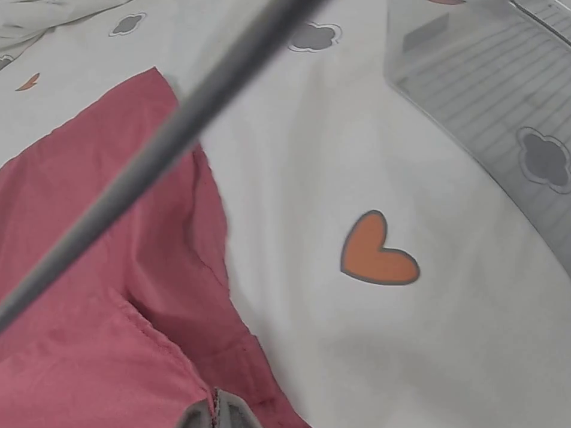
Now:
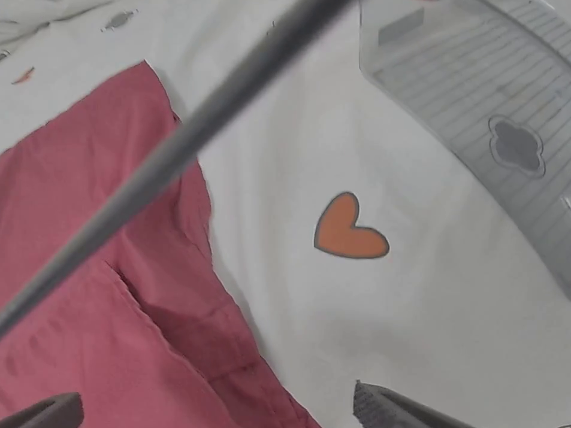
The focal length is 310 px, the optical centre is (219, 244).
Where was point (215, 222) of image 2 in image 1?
[233, 242]
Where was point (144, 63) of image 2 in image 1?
[154, 70]
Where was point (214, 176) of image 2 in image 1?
[231, 193]
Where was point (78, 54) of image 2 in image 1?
[84, 60]
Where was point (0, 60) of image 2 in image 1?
[4, 66]
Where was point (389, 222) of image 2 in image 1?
[420, 245]
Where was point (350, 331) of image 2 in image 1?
[378, 362]
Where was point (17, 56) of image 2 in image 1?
[21, 62]
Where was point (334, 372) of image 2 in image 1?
[359, 403]
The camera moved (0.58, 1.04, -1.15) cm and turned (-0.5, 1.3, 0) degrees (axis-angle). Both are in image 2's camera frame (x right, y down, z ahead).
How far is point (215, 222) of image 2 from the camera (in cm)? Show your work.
Match in image 1: (233, 242)
Lens distortion: small
Corrected for the turn = (233, 242) rotated by (0.5, -1.3, 0) degrees = (226, 239)
Shift in y = 239 - 222 = 17 px
Pixels from centre = 239 - 244 = -5 px
Depth = (focal length × move down - pixels from centre × move ahead) / shift = (310 × 1.04 - (-5) × (-1.15)) / 17 = (322.4 - 5.75) / 17 = 316.65 / 17 = 18.6 cm
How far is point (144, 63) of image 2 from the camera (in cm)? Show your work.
Match in image 1: (154, 70)
Lens distortion: too large to triangulate
Estimated depth ≈ 22.7 cm
